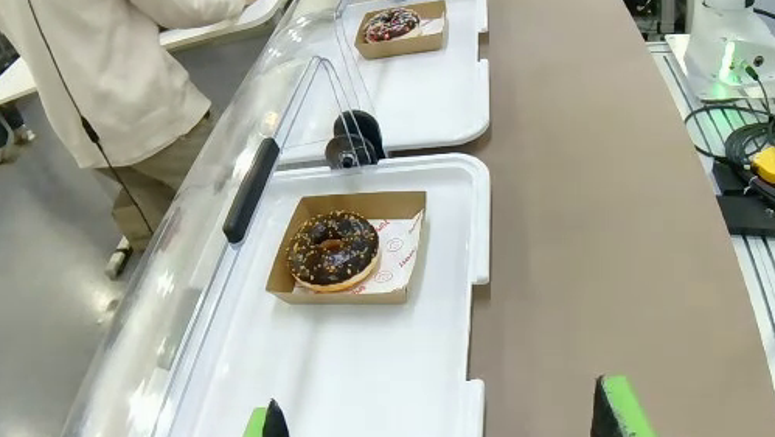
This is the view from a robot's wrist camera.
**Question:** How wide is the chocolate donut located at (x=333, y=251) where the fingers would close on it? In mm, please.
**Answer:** 90

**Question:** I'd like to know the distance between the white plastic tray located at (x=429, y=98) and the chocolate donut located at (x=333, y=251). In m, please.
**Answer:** 0.294

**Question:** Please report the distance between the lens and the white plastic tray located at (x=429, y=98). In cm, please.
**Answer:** 73.5

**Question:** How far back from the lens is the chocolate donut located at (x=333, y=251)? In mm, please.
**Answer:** 548

